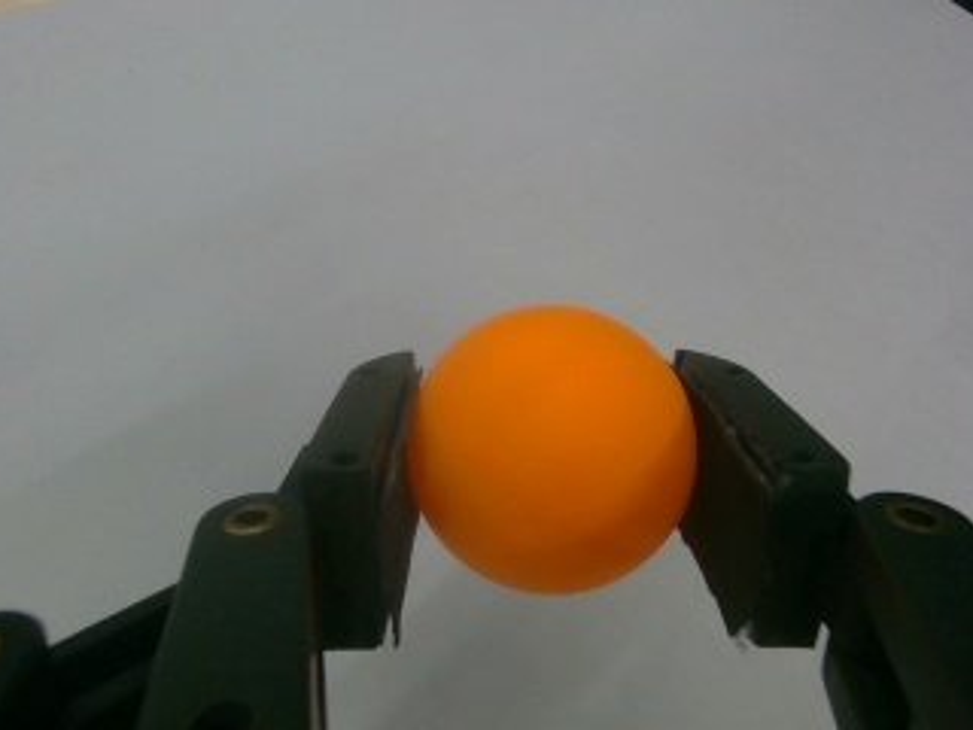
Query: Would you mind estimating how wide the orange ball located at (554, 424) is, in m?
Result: 0.035m wide.
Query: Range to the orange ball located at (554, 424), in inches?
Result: The camera is 2.7in from the orange ball located at (554, 424).
